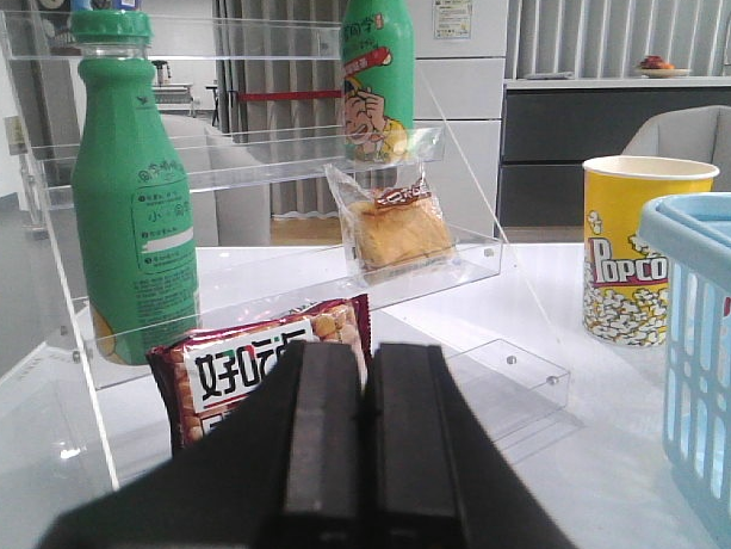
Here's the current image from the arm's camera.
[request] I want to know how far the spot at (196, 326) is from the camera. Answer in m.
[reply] 0.362 meters
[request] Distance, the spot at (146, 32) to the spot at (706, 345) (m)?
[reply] 0.363 meters
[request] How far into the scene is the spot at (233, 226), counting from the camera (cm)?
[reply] 169.7 centimeters
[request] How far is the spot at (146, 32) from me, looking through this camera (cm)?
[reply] 32.1 centimeters
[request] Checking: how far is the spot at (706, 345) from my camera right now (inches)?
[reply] 13.4 inches
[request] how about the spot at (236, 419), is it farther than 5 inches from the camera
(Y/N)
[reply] N
